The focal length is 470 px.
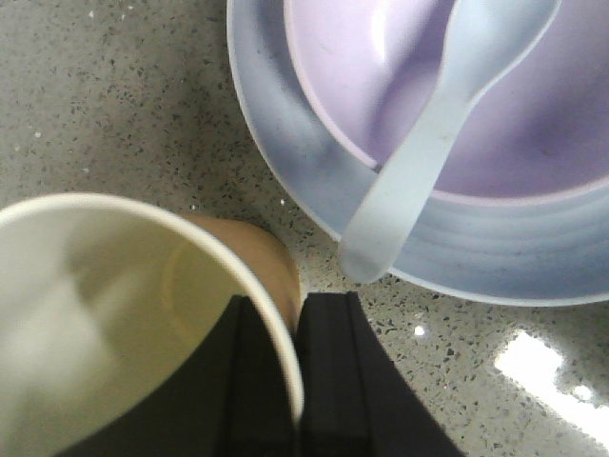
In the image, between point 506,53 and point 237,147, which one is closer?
point 506,53

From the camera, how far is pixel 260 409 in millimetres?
76

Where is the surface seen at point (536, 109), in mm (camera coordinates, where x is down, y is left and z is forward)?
(-38, -92, 179)

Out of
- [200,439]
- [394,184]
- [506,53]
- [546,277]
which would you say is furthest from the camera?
[546,277]

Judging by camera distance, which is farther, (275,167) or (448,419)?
(448,419)

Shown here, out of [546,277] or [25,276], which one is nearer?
[25,276]

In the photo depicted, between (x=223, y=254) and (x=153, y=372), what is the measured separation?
0.302ft

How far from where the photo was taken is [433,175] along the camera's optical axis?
0.140 metres

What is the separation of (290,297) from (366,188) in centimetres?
7.3

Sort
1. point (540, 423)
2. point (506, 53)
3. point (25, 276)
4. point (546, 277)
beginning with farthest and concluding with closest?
point (540, 423) > point (546, 277) > point (506, 53) > point (25, 276)

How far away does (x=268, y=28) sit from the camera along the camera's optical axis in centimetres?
19.3

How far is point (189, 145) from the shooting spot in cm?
23.5

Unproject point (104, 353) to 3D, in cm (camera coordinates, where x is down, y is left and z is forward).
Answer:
(4.5, 5.8, 14.7)

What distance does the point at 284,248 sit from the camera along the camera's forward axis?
0.219 meters

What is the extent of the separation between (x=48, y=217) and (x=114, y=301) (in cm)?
6.5

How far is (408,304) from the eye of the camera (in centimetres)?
21.4

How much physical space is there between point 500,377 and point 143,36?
23.3 cm

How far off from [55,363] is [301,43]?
0.125m

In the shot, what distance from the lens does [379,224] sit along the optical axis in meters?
0.139

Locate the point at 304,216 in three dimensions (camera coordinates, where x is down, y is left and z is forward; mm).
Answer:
(3, -5, 223)

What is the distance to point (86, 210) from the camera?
0.095 metres

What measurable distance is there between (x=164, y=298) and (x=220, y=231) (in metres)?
0.034

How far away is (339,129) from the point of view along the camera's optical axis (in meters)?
0.156
